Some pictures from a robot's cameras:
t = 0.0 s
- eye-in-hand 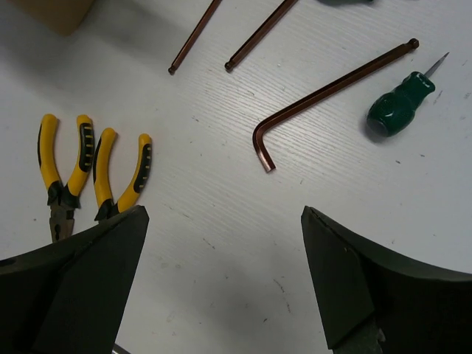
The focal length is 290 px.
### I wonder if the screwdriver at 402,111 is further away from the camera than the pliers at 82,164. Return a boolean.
False

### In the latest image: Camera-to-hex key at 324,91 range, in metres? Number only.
0.272

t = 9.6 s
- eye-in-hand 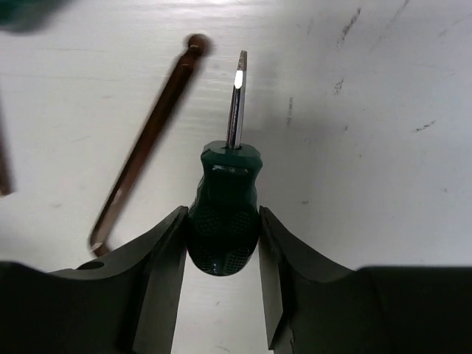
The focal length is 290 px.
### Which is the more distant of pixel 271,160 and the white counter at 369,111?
pixel 271,160

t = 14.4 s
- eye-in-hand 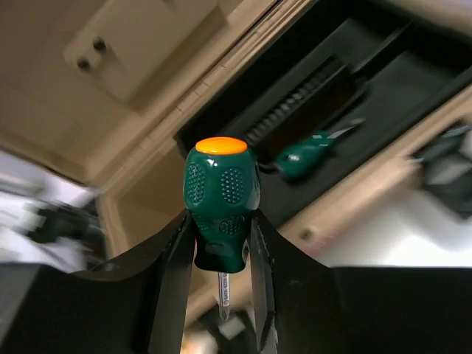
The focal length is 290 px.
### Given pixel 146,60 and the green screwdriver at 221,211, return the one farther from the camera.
pixel 146,60

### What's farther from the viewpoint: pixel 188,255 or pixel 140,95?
pixel 140,95

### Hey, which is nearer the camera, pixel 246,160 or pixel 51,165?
pixel 246,160

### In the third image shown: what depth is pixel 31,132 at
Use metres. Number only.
0.364

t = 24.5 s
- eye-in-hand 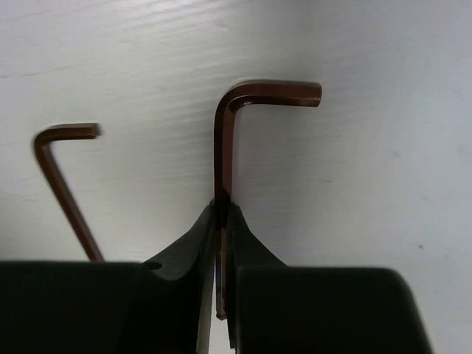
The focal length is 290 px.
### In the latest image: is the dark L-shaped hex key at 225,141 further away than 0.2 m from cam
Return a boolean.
False

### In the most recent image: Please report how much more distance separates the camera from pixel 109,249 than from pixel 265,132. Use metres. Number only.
0.050

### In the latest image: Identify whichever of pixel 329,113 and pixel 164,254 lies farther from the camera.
pixel 329,113

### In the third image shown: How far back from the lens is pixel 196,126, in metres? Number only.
0.384

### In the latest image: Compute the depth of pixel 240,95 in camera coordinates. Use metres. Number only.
0.113

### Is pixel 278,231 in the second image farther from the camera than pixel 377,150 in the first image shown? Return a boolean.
False

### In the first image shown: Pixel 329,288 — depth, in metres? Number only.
0.109

